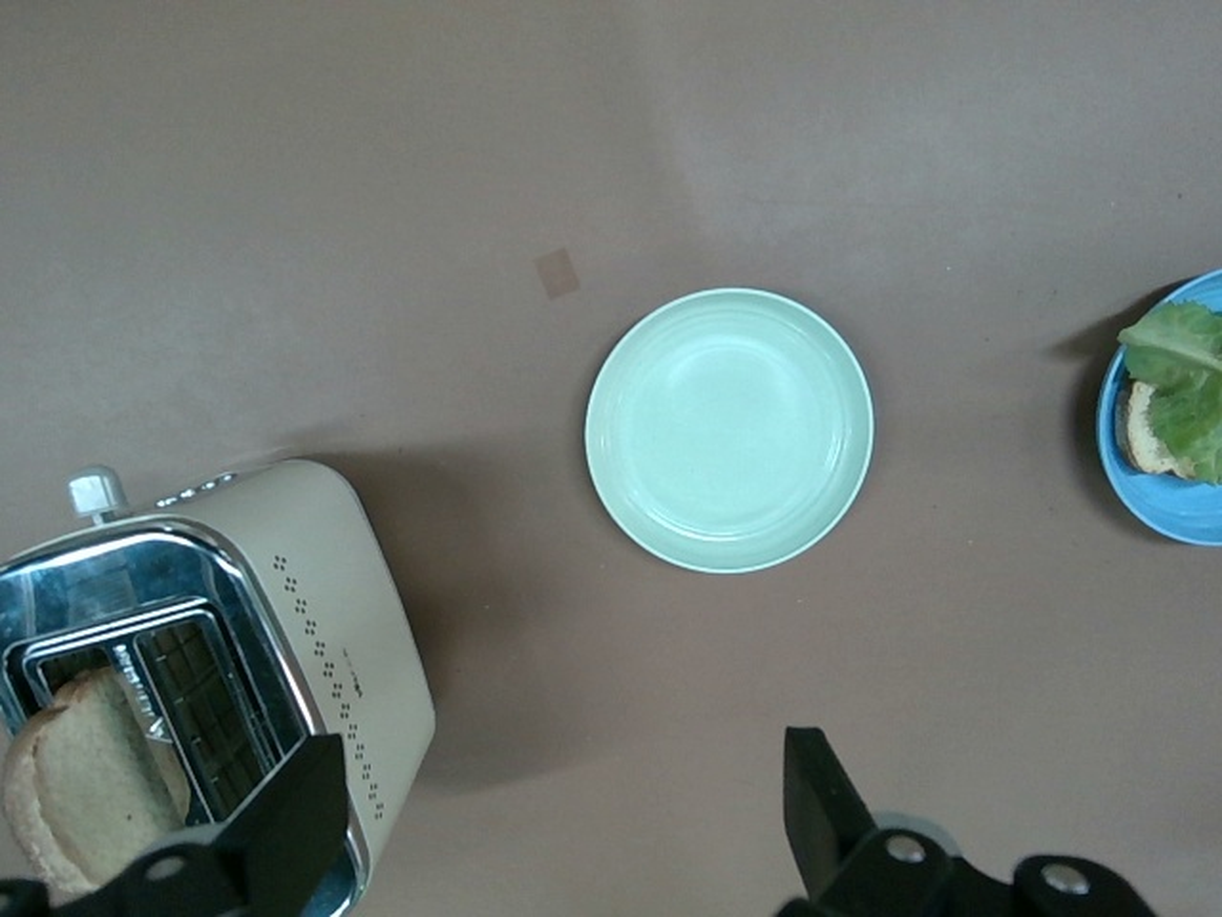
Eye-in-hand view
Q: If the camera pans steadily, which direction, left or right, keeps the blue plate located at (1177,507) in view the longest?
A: Right.
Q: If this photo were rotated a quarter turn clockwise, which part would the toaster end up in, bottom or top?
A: Top.
